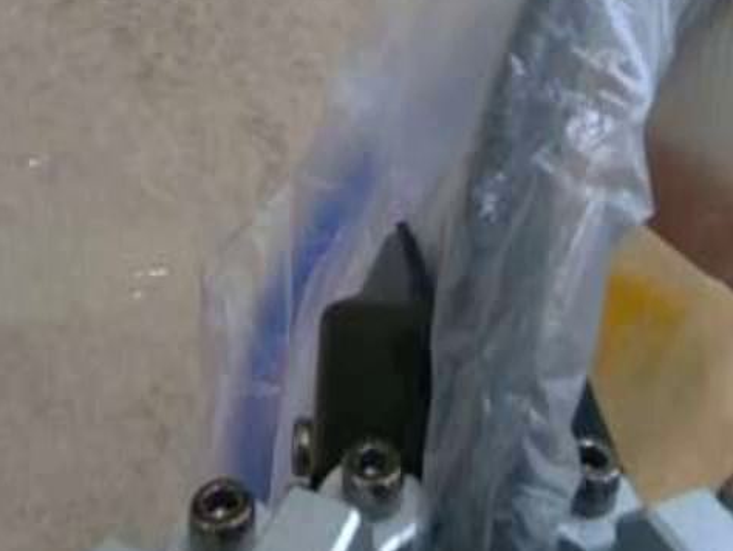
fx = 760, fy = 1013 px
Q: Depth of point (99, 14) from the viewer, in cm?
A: 48.7 cm.
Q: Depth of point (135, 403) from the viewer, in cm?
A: 43.1 cm.
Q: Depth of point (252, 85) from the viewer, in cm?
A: 51.1 cm.
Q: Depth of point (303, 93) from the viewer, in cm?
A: 52.3 cm.
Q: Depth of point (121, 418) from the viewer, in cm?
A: 42.7 cm.
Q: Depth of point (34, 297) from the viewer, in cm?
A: 42.8 cm.
